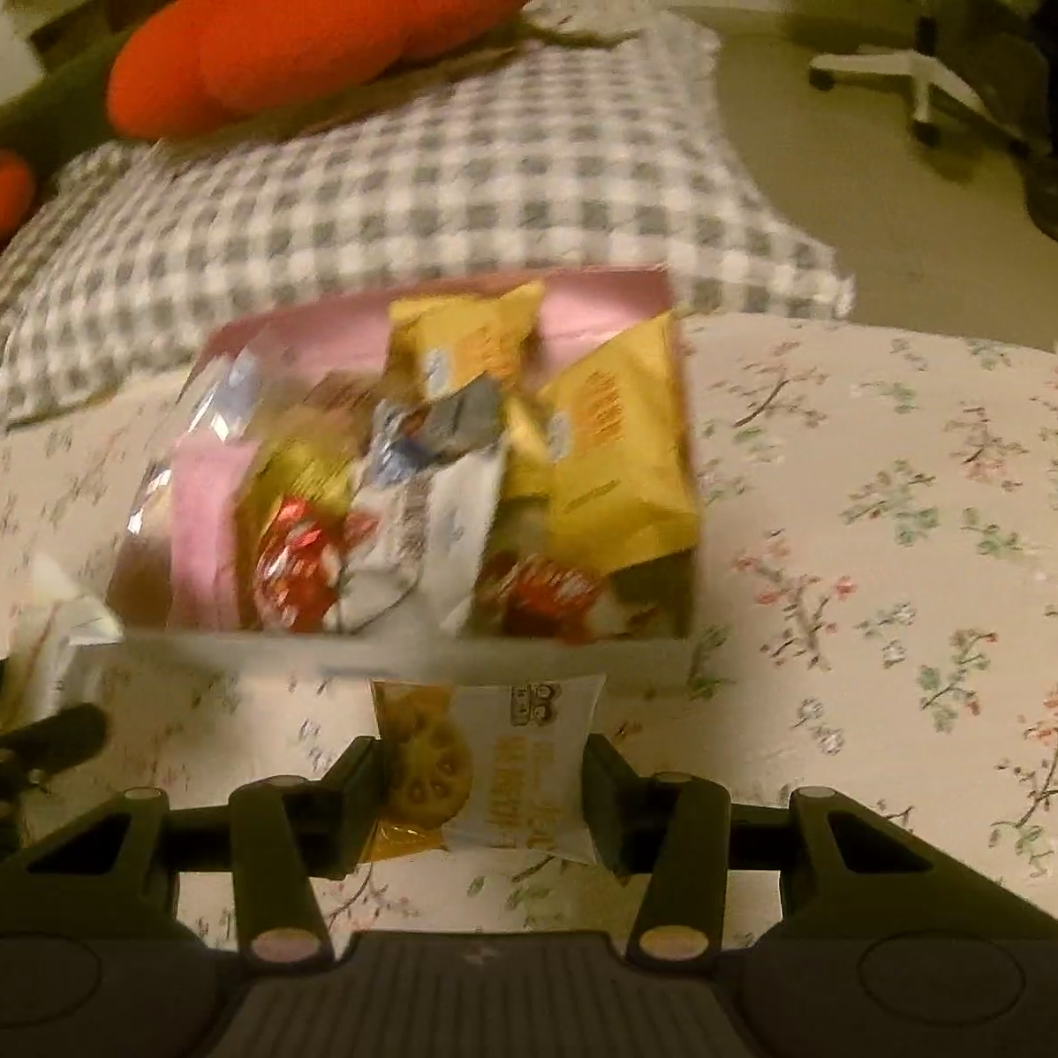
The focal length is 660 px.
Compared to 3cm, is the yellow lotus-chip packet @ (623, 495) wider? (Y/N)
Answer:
Y
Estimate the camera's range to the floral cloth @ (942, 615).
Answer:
22.3cm
